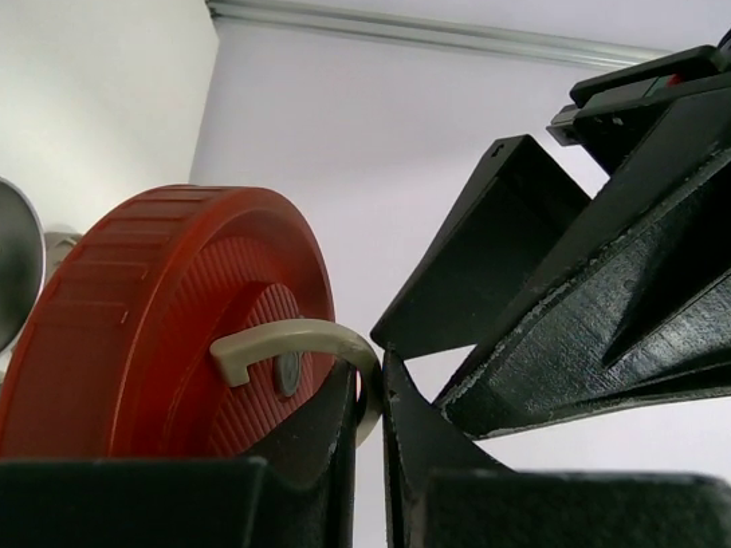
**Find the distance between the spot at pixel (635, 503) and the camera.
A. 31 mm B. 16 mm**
A

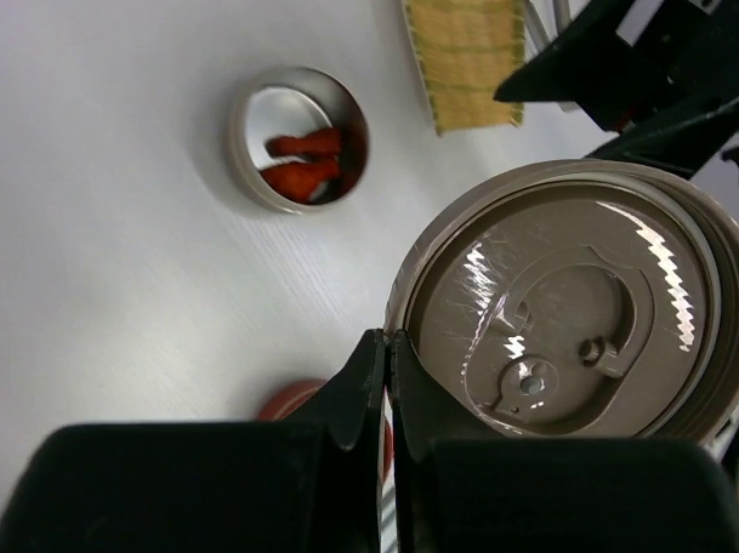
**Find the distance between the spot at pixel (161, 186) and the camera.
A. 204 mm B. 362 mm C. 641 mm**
B

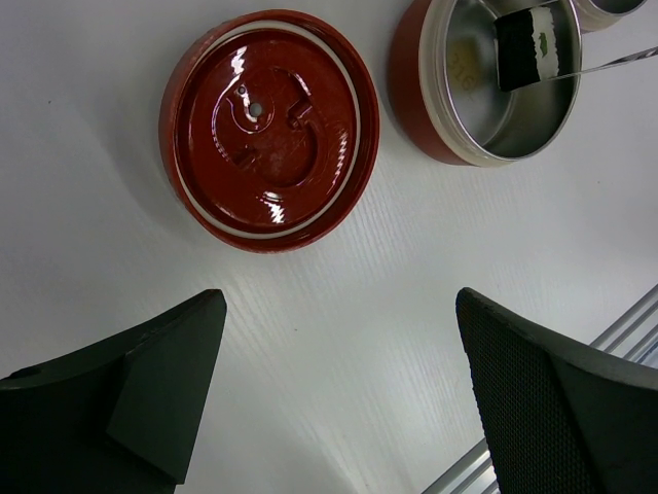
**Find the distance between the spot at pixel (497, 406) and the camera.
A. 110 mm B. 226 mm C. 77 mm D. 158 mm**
A

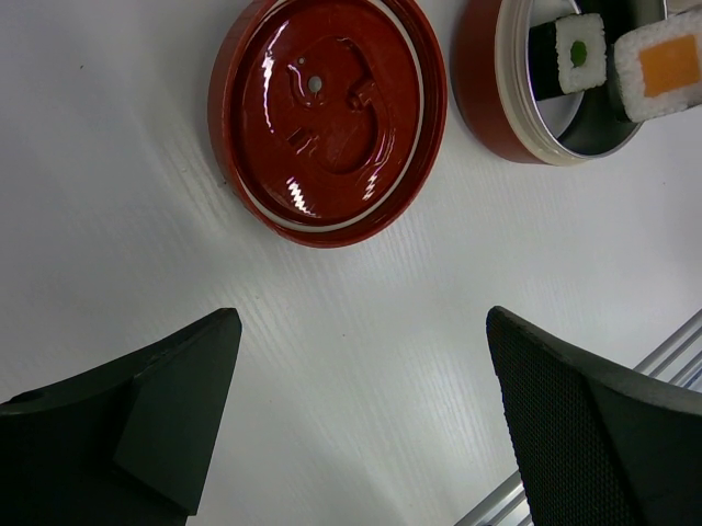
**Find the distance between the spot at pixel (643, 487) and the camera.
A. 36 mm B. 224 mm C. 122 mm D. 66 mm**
D

